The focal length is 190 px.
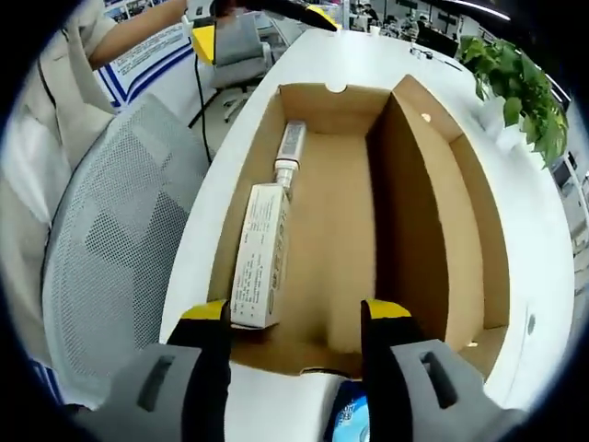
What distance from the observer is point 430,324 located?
94 mm

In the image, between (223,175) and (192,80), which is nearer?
(223,175)

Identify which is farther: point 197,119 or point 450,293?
point 197,119

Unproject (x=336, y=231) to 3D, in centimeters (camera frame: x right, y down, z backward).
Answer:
(4.4, 1.5, -20.6)

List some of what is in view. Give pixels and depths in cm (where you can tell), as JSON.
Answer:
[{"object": "grey mesh chair", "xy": [110, 239]}, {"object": "box", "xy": [414, 212], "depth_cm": 15.0}, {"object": "plant", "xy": [515, 68]}, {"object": "blue packet", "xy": [350, 422]}]

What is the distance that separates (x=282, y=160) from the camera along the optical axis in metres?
0.22

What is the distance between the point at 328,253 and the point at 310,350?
3.87 inches

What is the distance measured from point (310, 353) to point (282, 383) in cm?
6.7

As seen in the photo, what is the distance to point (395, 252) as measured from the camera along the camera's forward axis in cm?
17.8

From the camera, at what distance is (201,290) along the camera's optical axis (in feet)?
0.63

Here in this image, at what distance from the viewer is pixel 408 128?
163mm

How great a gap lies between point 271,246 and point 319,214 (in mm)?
90

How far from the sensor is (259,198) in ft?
0.53

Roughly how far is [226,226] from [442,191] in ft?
0.58

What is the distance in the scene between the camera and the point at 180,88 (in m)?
1.29

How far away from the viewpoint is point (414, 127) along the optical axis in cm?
16.2

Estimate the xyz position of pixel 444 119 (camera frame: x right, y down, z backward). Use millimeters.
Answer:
(228, -151, -204)

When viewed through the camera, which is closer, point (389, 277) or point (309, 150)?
point (389, 277)
